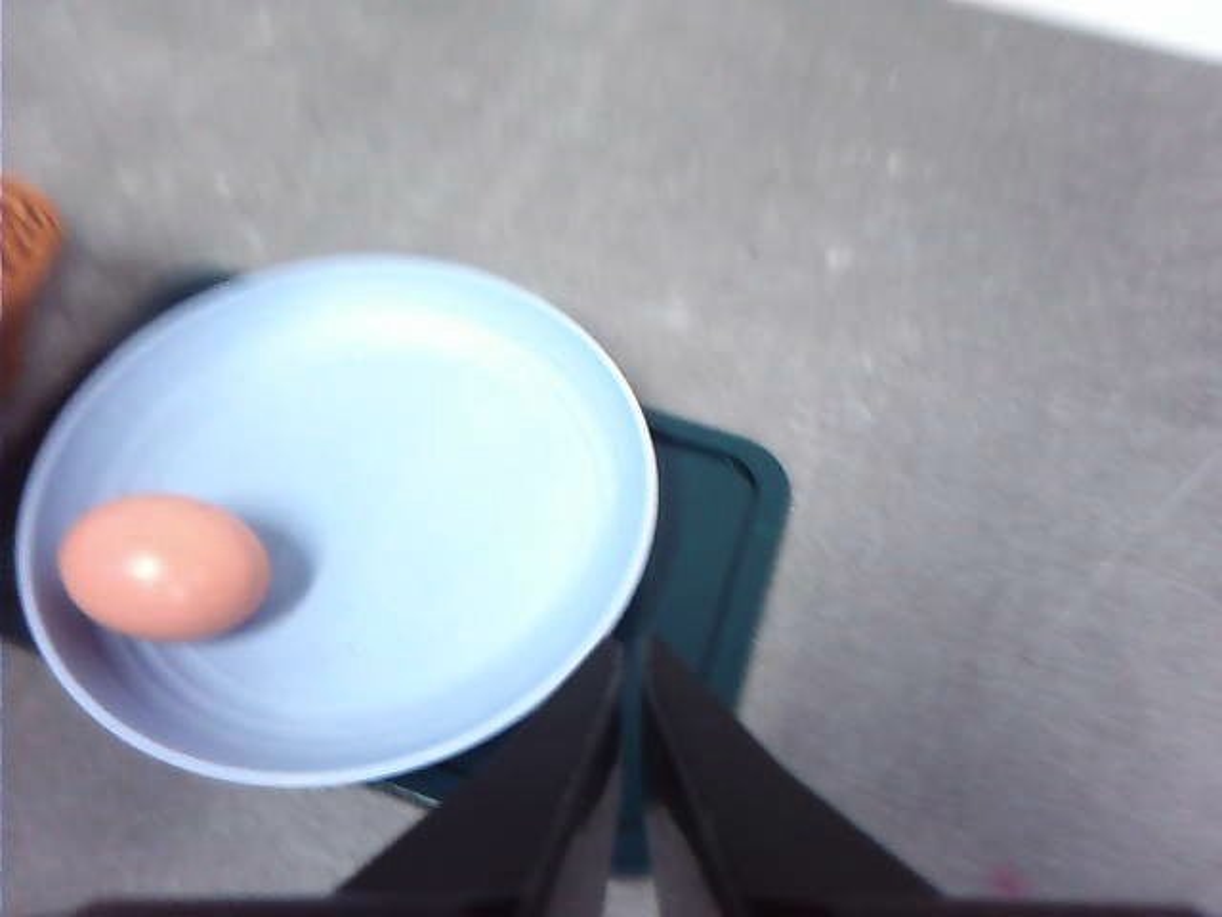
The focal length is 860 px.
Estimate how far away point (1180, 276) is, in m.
0.429
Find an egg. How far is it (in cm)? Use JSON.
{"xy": [159, 564], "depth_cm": 24.4}
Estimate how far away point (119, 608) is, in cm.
24.2
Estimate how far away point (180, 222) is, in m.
0.390
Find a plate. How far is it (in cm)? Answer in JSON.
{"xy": [430, 447], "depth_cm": 31.8}
